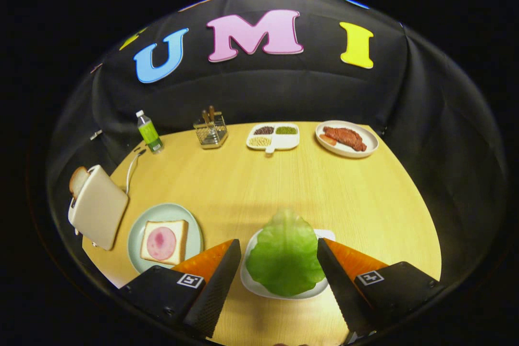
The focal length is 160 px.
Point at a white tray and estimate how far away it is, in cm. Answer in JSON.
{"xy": [285, 142], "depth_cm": 45.1}
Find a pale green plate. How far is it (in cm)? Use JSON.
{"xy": [167, 212], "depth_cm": 27.4}
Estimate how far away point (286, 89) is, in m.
0.54
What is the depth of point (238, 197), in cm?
32.5
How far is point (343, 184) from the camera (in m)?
0.34
